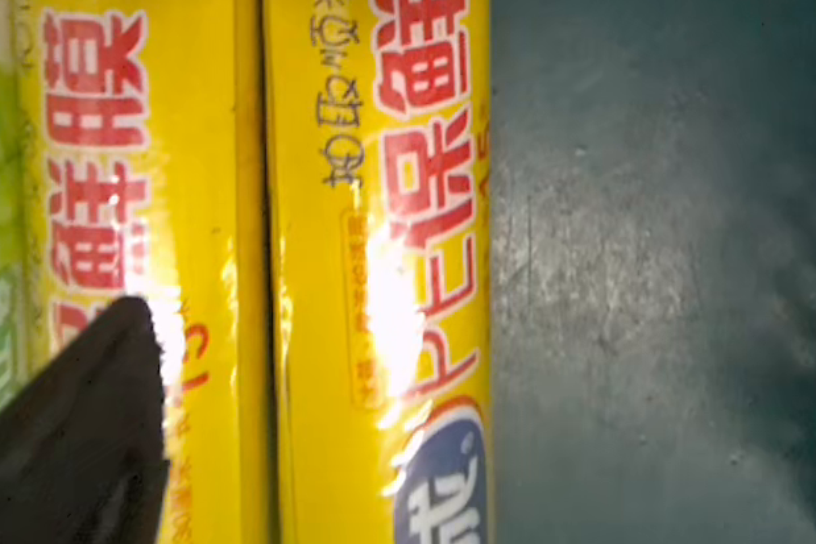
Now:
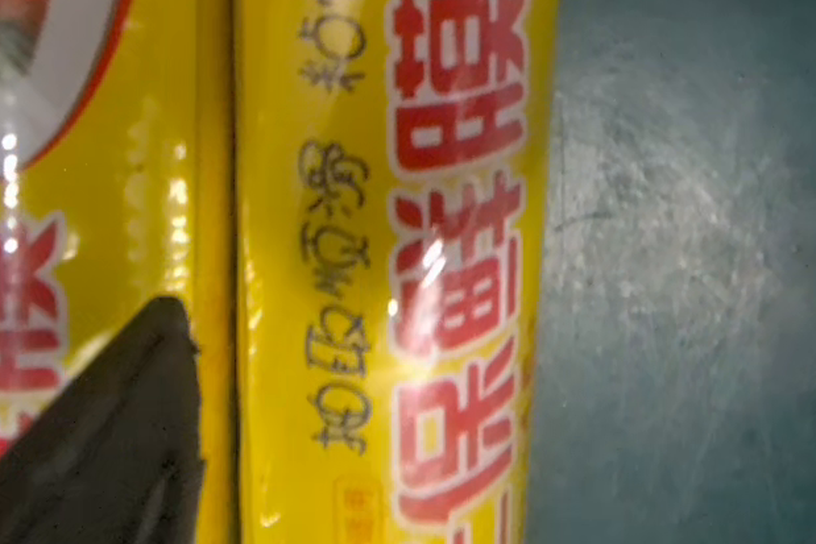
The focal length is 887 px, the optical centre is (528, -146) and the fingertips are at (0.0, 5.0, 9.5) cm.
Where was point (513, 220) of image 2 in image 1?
[461, 17]
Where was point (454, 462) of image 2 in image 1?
[427, 199]
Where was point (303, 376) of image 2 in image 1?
[315, 132]
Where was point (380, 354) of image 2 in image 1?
[369, 109]
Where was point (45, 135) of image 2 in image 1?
out of view
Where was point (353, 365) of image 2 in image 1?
[350, 119]
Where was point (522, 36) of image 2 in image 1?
out of view
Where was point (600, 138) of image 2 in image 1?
[540, 7]
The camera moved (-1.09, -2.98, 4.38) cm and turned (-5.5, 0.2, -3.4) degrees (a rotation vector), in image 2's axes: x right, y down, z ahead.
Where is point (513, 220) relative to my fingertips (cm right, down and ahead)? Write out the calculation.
In image 1: (461, 17)
Lens distortion: small
Without the rotation = (461, 17) rotated by (5.5, -0.2, 3.4) degrees = (452, -74)
Shift in y = -74 − 220 = -294 px
Pixels from centre = -74 − (-146) = 72 px
Depth = (focal length × move down − pixels from centre × move ahead) / shift = (887 × (-2.98) − 72 × 4.38) / (-294) = (-2643.26 − 315.36) / (-294) = -2958.62 / (-294) = 10.1 cm
Right of the camera ≈ -0.2 cm
Down from the camera ≈ 3.9 cm
Offset = (right, down, depth) − fingertips = (-0.2, 3.9, 10.1) − (0.0, 5.0, 9.5) = (-0.2, -1.1, 0.6) cm
Between the fingers? maybe
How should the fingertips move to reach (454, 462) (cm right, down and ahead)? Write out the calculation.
In image 1: (427, 199)
Lens distortion: small
Without the rotation = (427, 199) rotated by (5.5, -0.2, 3.4) degrees = (410, 98)
Shift in y = 98 − 462 = -364 px
Pixels from centre = 98 − (-146) = 244 px
Depth = (focal length × move down − pixels from centre × move ahead) / shift = (887 × (-2.98) − 244 × 4.38) / (-364) = (-2643.26 − 1068.72) / (-364) = -3711.98 / (-364) = 10.2 cm
Right of the camera ≈ -0.8 cm
Down from the camera ≈ 6.6 cm
Offset = (right, down, depth) − fingertips = (-0.8, 6.6, 10.2) − (0.0, 5.0, 9.5) = (-0.8, 1.6, 0.7) cm
Between the fingers? maybe
